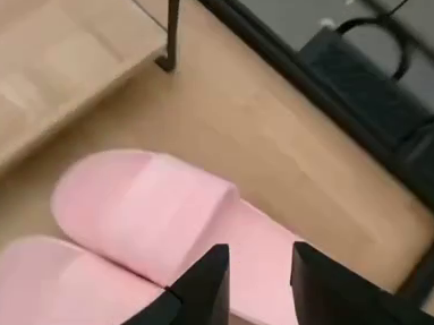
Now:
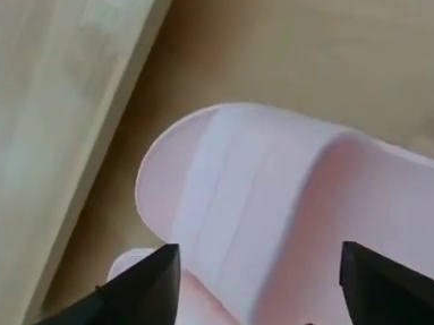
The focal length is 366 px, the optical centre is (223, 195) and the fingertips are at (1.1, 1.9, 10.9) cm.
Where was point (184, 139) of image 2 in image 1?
[125, 165]
